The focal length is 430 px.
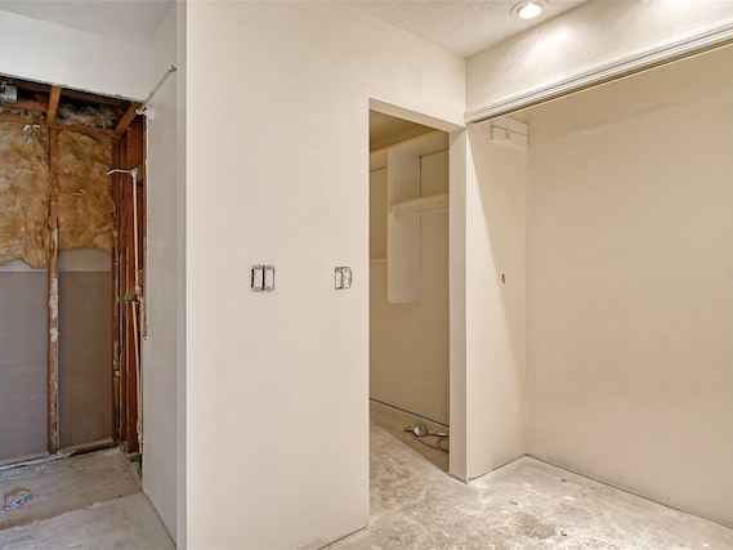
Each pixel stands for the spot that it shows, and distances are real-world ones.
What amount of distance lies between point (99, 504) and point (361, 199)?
7.60 feet

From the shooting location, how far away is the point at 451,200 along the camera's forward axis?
2.94 meters

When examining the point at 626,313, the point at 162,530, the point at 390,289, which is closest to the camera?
the point at 162,530

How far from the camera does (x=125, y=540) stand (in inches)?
84.9

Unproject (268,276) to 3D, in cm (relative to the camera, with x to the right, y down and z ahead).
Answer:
(-45, 1, 196)

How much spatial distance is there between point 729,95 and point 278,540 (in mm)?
3217

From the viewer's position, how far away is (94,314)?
3312mm

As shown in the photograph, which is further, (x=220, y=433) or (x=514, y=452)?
(x=514, y=452)

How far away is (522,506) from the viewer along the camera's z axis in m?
2.53

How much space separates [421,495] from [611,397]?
1368 millimetres

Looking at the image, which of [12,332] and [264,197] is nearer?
[264,197]

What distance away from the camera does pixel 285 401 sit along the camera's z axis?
6.63 feet

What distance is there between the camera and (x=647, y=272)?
8.73 ft

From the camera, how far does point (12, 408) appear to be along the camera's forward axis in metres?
2.99

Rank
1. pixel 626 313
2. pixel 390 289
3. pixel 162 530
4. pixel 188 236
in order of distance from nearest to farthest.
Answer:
pixel 188 236 < pixel 162 530 < pixel 626 313 < pixel 390 289

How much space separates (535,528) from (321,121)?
2.39 m

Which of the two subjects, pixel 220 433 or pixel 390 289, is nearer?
pixel 220 433

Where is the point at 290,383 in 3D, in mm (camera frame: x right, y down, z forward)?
(-359, 510, 2040)

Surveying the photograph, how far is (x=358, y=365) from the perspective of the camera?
7.56 ft

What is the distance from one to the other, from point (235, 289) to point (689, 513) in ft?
9.04

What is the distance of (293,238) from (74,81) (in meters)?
1.55

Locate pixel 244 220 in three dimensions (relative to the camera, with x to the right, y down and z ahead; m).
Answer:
(-0.54, -0.24, 1.90)

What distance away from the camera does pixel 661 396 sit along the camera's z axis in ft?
8.51
